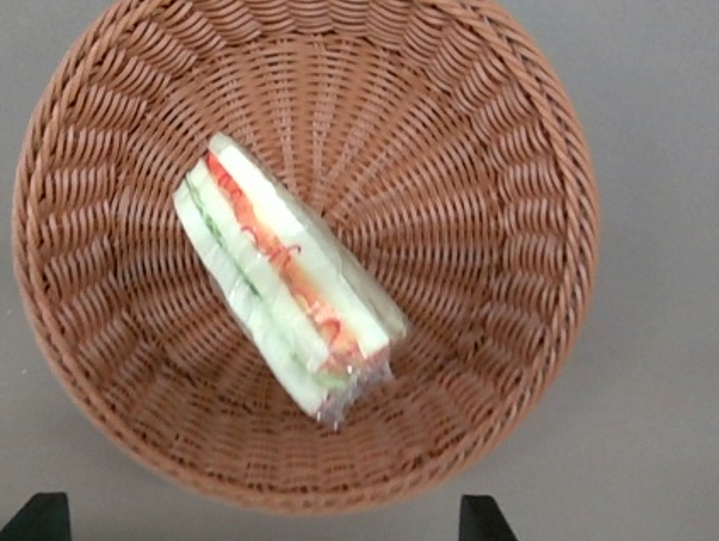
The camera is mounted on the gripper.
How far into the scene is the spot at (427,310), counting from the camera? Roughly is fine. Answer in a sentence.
Along the camera's viewing axis, the spot at (427,310) is 38 cm out.

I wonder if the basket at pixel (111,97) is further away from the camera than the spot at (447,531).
no

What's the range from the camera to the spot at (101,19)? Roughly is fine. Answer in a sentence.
The z-distance from the camera to the spot at (101,19) is 30 cm.

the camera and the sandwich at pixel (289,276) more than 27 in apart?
no

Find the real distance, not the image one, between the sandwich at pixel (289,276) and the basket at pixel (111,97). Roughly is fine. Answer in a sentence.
The 3D distance between the sandwich at pixel (289,276) and the basket at pixel (111,97) comes to 14 cm.

